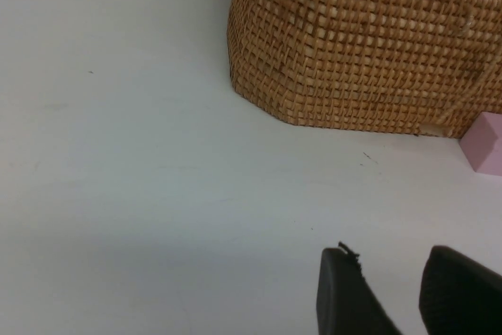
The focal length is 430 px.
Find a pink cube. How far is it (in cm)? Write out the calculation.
Location: (491, 141)
Edges: (491, 113), (491, 174)
Span in pixels = 174 - 113 = 61 px
True span ≈ 4.7 cm
Distance = focal length × true span / span in pixels = 430 × 4.7 / 61 = 33.1 cm
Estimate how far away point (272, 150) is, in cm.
31.0
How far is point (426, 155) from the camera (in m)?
0.340
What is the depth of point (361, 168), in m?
0.315
